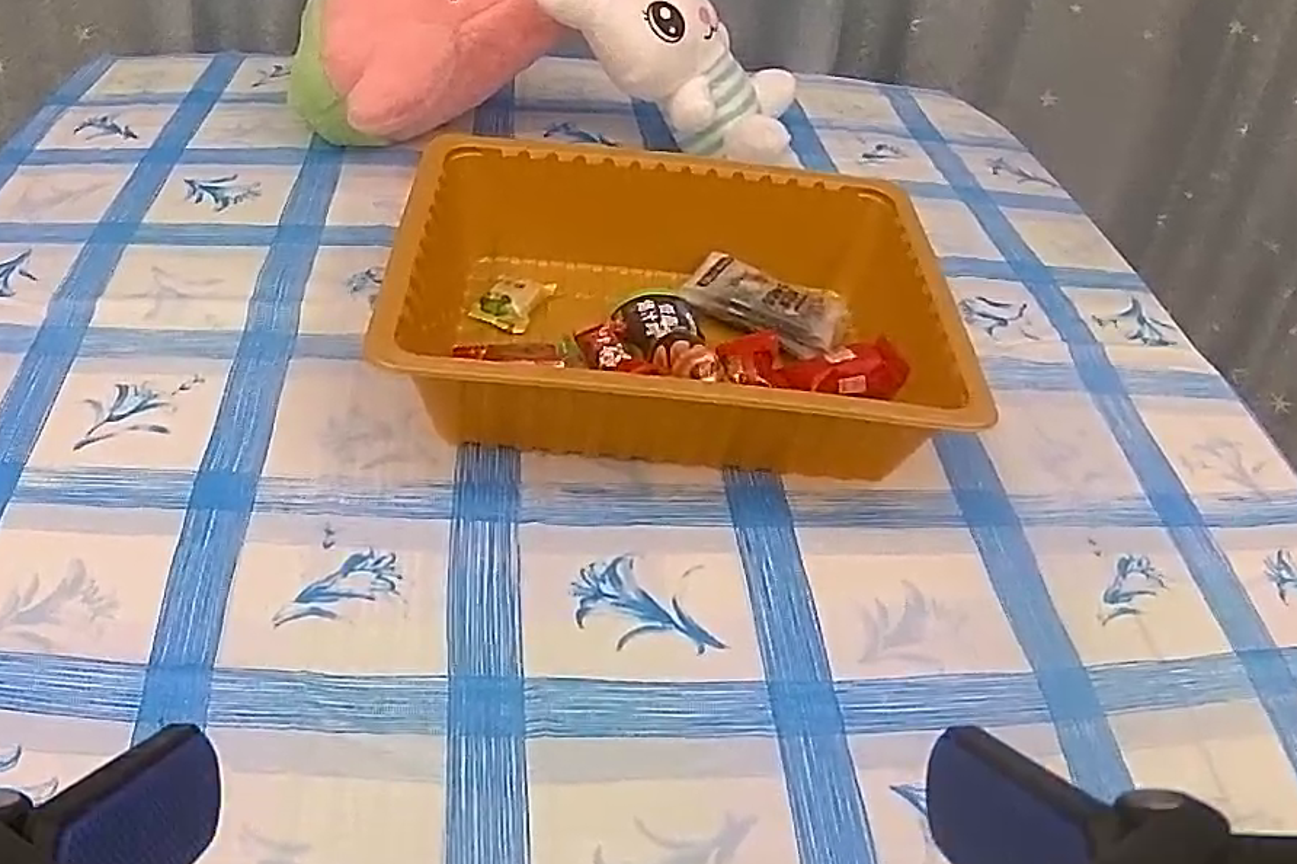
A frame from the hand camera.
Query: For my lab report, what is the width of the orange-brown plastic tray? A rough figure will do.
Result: Probably around 27 cm.
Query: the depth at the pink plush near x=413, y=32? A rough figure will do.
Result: Roughly 64 cm from the viewpoint.
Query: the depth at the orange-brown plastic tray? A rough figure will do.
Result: 59 cm, roughly.
